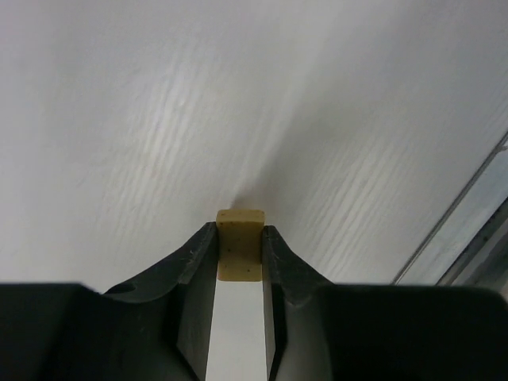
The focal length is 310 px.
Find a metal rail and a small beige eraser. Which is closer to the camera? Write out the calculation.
Metal rail: pixel (468, 229), depth ≈ 15.9 cm
Small beige eraser: pixel (239, 247), depth ≈ 13.6 cm
Comparison: 13.6 < 15.9
Closer: small beige eraser
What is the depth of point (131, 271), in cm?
18.8
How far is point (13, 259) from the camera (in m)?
0.194
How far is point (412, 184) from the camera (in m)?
0.151
